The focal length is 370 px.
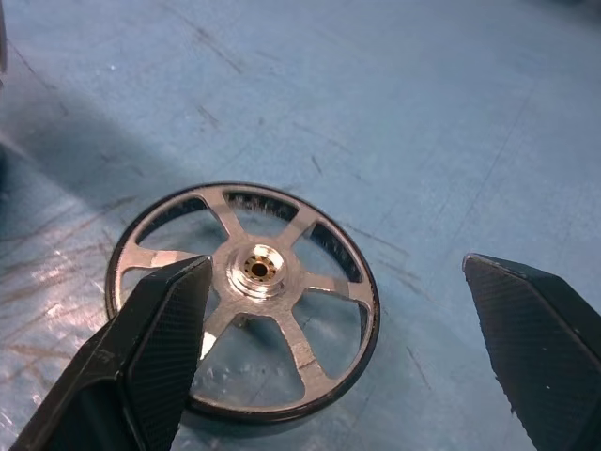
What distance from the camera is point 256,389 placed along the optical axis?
12.2 cm

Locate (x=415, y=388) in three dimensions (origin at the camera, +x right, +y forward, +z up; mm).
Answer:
(44, 135, -60)

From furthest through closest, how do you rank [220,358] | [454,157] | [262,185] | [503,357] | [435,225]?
[454,157] → [435,225] → [262,185] → [220,358] → [503,357]

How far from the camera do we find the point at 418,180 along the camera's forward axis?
0.626ft

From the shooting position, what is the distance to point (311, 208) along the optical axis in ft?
0.51

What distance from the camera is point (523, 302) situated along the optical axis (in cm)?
7.7

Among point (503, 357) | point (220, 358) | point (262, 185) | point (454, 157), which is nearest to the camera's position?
point (503, 357)

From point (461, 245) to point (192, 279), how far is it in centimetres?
13.5

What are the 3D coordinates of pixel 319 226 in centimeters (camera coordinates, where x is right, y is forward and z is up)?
(1.0, 15.4, 0.0)

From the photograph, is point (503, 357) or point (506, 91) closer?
point (503, 357)

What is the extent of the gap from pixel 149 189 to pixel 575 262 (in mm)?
206

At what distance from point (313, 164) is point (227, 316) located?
0.303ft

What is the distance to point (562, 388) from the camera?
65 millimetres

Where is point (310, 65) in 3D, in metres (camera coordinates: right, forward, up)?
(0.009, 0.224, 0.098)

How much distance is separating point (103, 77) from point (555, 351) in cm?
21.5

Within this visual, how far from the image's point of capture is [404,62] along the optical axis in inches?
9.59

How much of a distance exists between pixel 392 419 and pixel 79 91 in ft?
0.66

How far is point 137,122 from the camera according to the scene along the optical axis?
178 millimetres

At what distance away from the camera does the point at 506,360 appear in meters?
0.08

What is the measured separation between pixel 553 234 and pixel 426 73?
12.6 centimetres

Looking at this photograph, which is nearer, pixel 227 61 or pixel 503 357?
pixel 503 357

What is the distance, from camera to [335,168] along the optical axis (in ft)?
0.61

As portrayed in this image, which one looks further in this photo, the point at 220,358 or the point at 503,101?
the point at 503,101
